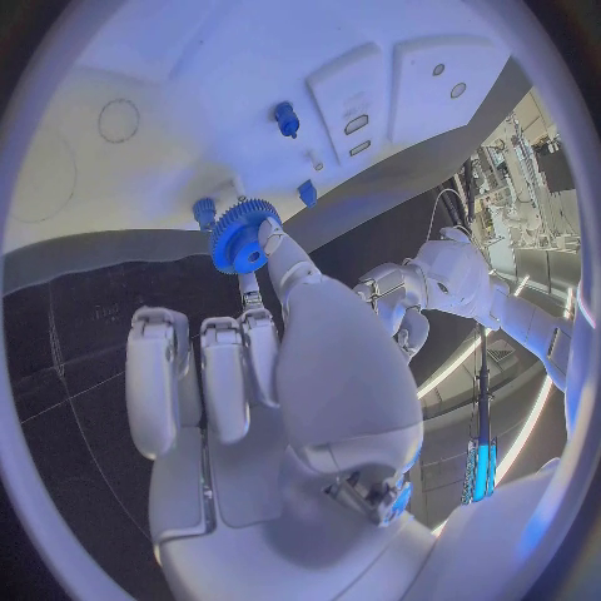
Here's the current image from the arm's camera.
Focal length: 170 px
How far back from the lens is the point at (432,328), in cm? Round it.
About 98 cm
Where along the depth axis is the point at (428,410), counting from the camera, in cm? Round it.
About 223 cm
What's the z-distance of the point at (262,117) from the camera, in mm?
About 88 mm
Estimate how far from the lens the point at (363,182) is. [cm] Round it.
About 25 cm
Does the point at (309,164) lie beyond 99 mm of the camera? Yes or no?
Yes
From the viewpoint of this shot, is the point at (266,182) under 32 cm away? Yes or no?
Yes
